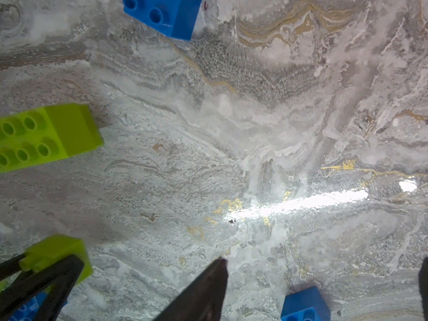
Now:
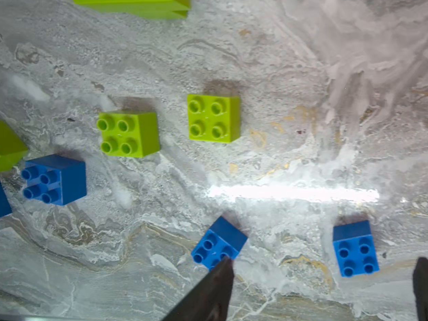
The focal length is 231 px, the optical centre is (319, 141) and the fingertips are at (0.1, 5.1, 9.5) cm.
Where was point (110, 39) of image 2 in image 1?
[47, 174]
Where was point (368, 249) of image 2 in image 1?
out of view
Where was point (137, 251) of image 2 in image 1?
out of view
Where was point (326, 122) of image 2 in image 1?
[251, 208]
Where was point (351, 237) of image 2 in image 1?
[296, 311]
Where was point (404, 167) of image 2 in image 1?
[335, 235]
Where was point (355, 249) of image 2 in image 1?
out of view
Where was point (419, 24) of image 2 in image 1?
[311, 108]
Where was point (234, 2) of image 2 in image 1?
[140, 122]
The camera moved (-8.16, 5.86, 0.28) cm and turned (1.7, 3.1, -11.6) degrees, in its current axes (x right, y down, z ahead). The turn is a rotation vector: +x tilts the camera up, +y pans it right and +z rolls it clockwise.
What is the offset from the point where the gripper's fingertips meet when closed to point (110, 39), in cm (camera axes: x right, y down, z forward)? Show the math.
Same point in image 1: (47, 174)
Lens distortion: small
Corrected for the turn = (47, 174) rotated by (-1.7, -3.1, 11.6) degrees = (13, 123)
Shift in x = 13 - 110 = -97 px
Pixels from centre = 13 - 319 = -306 px
Depth = (focal length * move right - pixels from centre * move ahead) / shift = (231 * (-8.16) - (-306) * 0.28) / (-97) = (-1884.96 - (-85.68)) / (-97) = -1799.28 / (-97) = 18.5 cm
Right of the camera ~ -16.8 cm
Down from the camera ~ -7.6 cm
Offset = (right, down, depth) - fingertips = (-16.8, -7.6, 18.5) - (0.1, 5.1, 9.5) = (-16.9, -12.7, 9.0) cm
Would the fingertips close on that exact spot? no
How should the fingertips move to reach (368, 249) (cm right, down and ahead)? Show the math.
Same point in image 1: out of view, so can't triangulate
Depth by eye ~ 17.8 cm
Right of the camera ~ 3.7 cm
Down from the camera ~ 7.8 cm
Offset = (right, down, depth) - fingertips = (3.7, 7.8, 17.8) - (0.1, 5.1, 9.5) = (3.6, 2.7, 8.3) cm
Would the fingertips close on that exact spot? no
